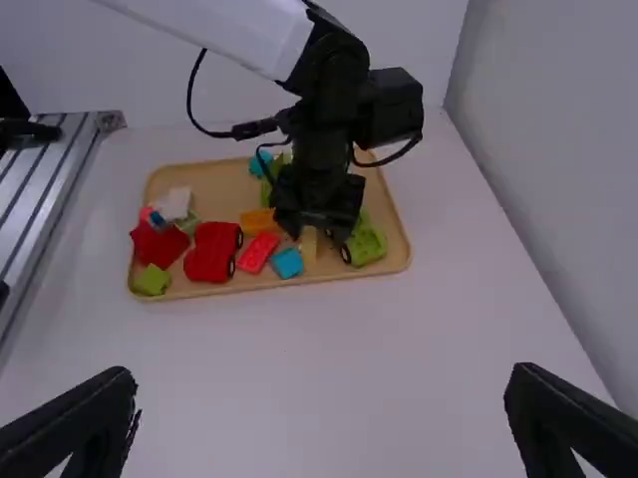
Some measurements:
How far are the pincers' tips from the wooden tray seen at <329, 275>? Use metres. 0.419 metres
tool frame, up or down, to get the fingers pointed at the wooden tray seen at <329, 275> down
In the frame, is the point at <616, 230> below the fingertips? no
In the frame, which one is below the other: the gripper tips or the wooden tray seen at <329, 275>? the gripper tips
